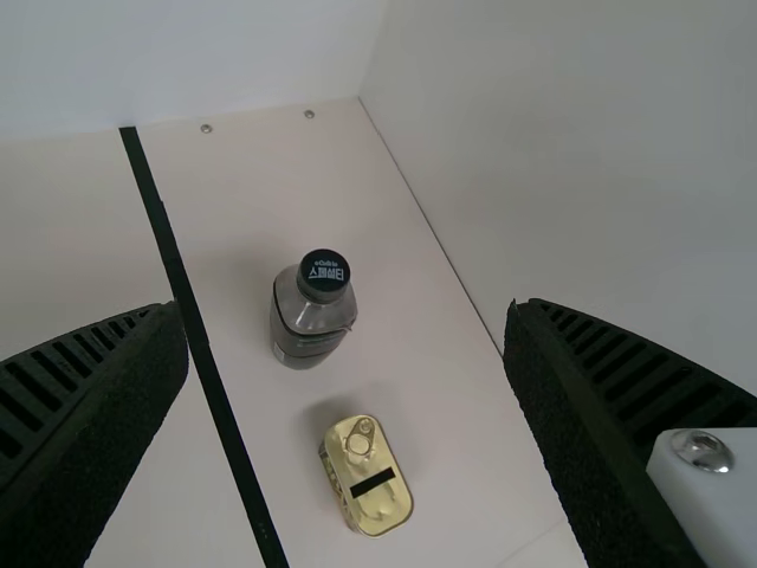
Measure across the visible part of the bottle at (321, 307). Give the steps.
Physical span ≈ 7.1 cm
Opposite edges: (271, 307), (356, 307)
Span in the image = 356 − 271 = 85 px
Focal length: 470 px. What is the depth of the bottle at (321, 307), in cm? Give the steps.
Depth = focal length × physical span / span in the image = 470 × 7.1 / 85 = 39.3 cm
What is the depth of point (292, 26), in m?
0.54
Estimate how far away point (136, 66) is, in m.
0.49
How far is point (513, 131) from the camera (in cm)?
45.5
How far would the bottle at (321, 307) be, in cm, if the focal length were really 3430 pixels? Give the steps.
Depth = focal length × physical span / span in the image = 3430 × 7.1 / 85 = 286.5 cm
